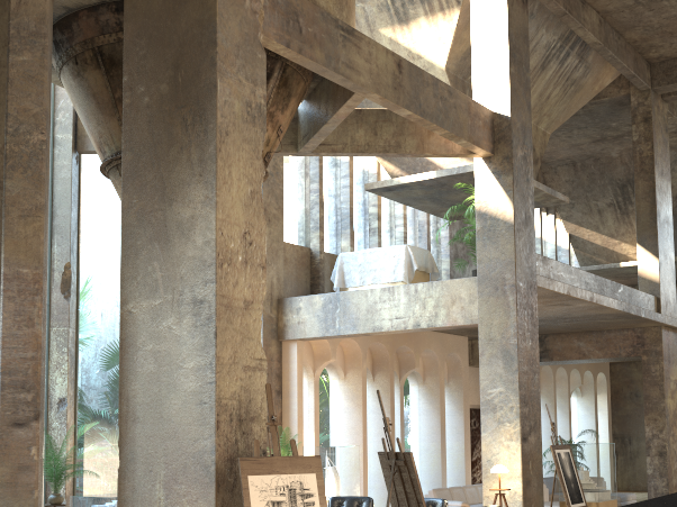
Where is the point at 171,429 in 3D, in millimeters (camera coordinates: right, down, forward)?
(-1335, 1413, 7857)

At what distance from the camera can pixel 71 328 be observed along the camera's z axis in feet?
44.4

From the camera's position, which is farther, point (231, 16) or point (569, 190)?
point (569, 190)

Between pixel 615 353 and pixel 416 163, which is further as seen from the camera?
pixel 615 353

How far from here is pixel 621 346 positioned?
2021cm

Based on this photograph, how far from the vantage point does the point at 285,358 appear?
16632 millimetres

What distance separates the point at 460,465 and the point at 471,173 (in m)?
7.08

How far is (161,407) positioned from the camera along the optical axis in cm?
796

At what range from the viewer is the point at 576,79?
19842 millimetres

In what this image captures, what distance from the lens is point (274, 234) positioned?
55.5 ft

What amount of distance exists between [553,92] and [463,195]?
9.78ft

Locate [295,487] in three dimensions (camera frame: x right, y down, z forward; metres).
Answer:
(-0.33, 1.80, 7.50)

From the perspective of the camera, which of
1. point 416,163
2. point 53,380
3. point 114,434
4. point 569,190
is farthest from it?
point 114,434

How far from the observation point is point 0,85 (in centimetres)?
1069

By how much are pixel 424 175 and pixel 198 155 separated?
9732 mm

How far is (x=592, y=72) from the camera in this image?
65.9 ft

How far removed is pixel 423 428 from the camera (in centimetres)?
2041

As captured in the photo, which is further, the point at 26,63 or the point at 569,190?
the point at 569,190

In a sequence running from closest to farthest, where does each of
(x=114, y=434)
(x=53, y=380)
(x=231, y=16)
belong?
(x=231, y=16) → (x=53, y=380) → (x=114, y=434)

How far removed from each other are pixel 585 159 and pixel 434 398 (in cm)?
890

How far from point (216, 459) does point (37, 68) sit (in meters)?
3.63

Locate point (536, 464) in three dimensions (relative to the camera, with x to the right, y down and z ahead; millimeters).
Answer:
(2816, 2997, 13758)

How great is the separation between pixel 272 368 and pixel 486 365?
4.09 m
